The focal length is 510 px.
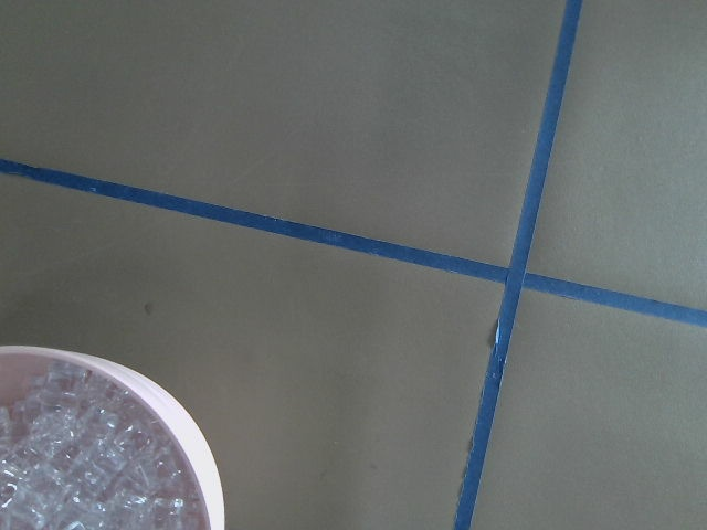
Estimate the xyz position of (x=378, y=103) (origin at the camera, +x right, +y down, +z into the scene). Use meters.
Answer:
(0.016, -0.108, 0.344)

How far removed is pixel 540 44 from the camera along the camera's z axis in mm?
340

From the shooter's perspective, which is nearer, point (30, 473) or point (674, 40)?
point (30, 473)

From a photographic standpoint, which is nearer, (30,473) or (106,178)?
(30,473)

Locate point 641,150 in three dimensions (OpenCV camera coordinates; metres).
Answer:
(0.187, -0.074, 0.334)

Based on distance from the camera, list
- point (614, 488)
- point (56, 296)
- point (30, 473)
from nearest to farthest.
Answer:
point (30, 473) < point (614, 488) < point (56, 296)

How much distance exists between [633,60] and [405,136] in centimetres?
15.8

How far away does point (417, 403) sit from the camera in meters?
0.333

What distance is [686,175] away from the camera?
33.2 cm

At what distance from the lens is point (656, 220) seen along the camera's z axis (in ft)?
1.087

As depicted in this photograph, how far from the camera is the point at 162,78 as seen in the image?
35.2 cm

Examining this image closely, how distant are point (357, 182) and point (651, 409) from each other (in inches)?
9.42

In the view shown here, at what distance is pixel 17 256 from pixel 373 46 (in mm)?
284

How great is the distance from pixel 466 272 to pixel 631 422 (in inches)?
5.57

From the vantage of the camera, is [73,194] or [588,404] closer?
[588,404]

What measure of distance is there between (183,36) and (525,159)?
0.811 feet

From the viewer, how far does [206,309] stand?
0.343 metres

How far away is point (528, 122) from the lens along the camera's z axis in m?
0.338

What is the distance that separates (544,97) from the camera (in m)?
0.338

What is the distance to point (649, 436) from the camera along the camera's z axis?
1.067 ft

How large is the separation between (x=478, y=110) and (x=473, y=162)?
0.035 meters

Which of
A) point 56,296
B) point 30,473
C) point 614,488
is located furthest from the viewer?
point 56,296

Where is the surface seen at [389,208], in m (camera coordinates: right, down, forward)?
(0.023, -0.037, 0.340)
